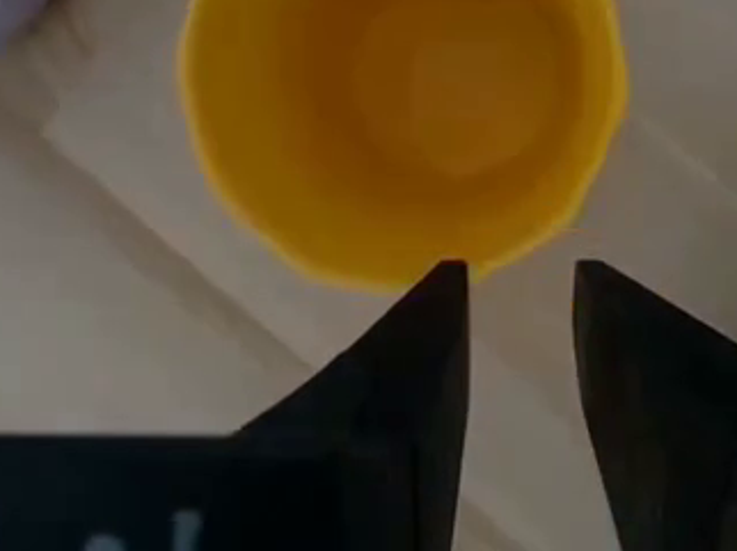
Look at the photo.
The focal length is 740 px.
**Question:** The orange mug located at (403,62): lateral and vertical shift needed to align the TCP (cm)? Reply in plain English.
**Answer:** Relative to where the gripper currently aims, the orange mug located at (403,62) lies 3.0 cm to the left and 0.8 cm up.

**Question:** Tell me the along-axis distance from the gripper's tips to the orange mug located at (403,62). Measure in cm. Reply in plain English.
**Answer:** Along the gripper's pointing direction, the orange mug located at (403,62) lies ahead of the fingertips by 13.5 cm.

